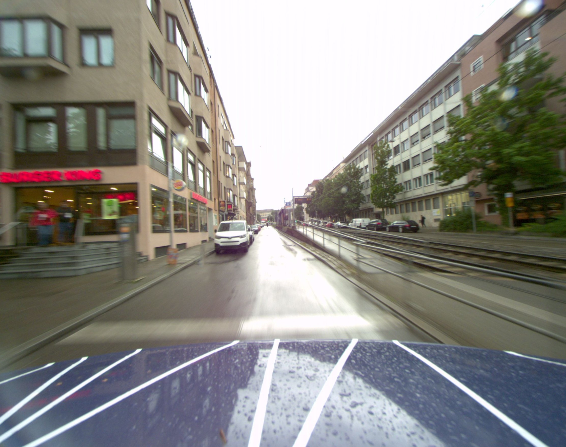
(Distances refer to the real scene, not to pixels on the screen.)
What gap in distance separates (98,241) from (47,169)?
3.71m

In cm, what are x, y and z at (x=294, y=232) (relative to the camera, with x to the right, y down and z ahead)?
(107, 89, 2176)

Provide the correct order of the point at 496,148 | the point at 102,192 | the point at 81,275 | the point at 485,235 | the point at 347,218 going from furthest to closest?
the point at 347,218 → the point at 485,235 → the point at 496,148 → the point at 102,192 → the point at 81,275

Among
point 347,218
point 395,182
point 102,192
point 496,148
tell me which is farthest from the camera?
point 347,218

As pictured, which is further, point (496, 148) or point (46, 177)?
point (496, 148)

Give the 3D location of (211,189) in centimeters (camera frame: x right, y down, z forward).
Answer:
(-683, -323, 2188)

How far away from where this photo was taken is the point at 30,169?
30.8ft

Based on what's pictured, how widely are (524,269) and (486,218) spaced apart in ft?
66.2

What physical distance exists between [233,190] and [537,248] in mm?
28621

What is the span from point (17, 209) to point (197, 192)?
9.19 meters

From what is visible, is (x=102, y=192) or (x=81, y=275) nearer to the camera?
(x=81, y=275)

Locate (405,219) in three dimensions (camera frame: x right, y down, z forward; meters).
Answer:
(16.18, -0.46, 30.85)

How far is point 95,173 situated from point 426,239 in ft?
64.0

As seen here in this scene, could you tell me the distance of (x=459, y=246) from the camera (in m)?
13.0

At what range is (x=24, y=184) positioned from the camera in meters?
9.15

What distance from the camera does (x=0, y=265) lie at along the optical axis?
7142 mm

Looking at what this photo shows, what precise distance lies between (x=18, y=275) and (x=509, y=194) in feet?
85.0

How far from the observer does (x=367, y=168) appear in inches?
1938

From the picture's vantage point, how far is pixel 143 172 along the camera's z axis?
9.63 meters

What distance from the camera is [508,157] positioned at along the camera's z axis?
14.8m

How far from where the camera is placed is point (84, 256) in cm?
785

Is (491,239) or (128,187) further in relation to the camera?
(491,239)

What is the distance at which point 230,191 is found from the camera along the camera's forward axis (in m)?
30.6
